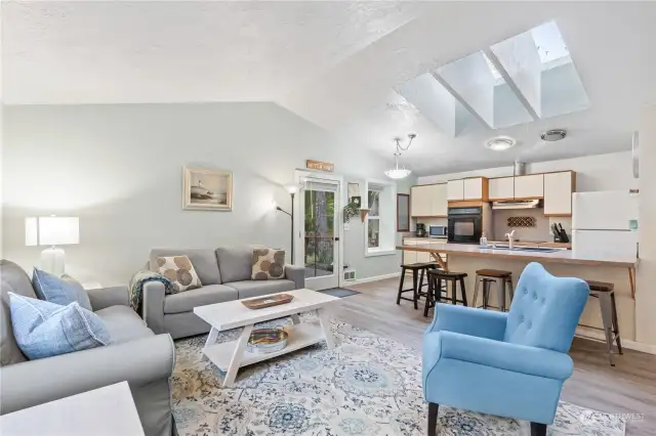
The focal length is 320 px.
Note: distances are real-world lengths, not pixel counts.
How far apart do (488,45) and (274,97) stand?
273cm

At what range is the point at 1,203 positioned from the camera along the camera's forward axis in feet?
9.66

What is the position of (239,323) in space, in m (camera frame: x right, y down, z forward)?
(-0.64, 0.76, 2.30)

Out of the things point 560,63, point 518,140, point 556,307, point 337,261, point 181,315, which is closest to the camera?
point 556,307

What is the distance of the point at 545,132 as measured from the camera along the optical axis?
436 cm

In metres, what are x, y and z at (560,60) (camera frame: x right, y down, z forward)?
(2.73, -1.85, 3.76)

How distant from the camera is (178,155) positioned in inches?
156

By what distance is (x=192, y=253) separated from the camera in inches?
148

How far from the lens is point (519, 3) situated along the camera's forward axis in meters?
2.50

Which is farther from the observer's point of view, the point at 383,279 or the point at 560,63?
the point at 383,279

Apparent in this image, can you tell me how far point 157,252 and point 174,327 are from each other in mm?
932

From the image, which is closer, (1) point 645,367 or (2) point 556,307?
(2) point 556,307

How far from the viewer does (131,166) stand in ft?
12.0

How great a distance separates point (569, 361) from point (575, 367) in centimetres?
153

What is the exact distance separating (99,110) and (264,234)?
2483mm

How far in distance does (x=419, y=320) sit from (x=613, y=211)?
281 cm

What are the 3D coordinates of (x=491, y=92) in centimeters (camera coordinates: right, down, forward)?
(226, -173, 442)

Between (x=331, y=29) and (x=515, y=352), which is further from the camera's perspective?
(x=331, y=29)

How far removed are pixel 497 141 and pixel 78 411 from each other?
397cm

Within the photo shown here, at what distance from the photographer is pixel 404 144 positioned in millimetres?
5574

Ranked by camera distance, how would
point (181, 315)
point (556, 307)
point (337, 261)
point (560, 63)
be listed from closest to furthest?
point (556, 307), point (181, 315), point (560, 63), point (337, 261)

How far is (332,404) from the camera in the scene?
2.07m

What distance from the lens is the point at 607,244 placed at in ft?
13.2
